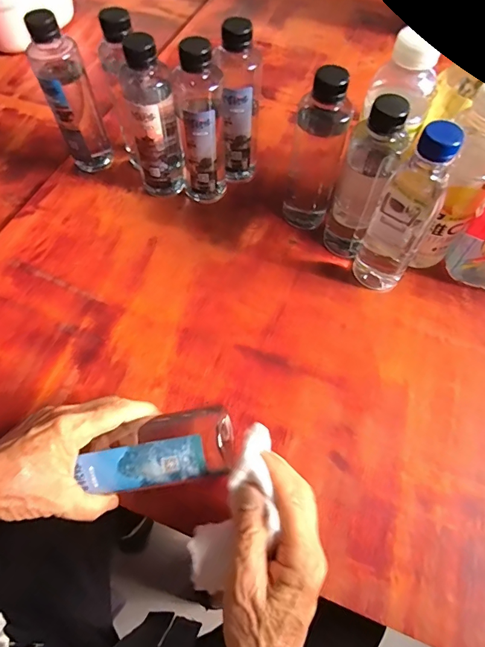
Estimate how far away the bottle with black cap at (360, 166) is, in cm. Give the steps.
Edges: (400, 96), (326, 249)
True span ≈ 17.5 cm
Apparent span = √((400 - 326)² + (249 - 96)²) = 170 px
Focal length ≈ 410 px
Depth = focal length · true span / apparent span = 410 · 17.5 / 170 = 42.2 cm
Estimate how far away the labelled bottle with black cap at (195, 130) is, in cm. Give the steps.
Edges: (195, 36), (201, 203)
True span ≈ 18.9 cm
Apparent span = √((201 - 195)² + (203 - 36)²) = 167 px
Depth = focal length · true span / apparent span = 410 · 18.9 / 167 = 46.4 cm
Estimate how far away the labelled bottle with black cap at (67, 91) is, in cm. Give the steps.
Edges: (36, 9), (97, 171)
True span ≈ 20.6 cm
Apparent span = √((97 - 36)² + (171 - 9)²) = 173 px
Depth = focal length · true span / apparent span = 410 · 20.6 / 173 = 48.8 cm
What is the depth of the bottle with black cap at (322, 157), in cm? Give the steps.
Edges: (336, 65), (298, 228)
True span ≈ 18.0 cm
Apparent span = √((336 - 298)² + (228 - 65)²) = 167 px
Depth = focal length · true span / apparent span = 410 · 18.0 / 167 = 44.2 cm
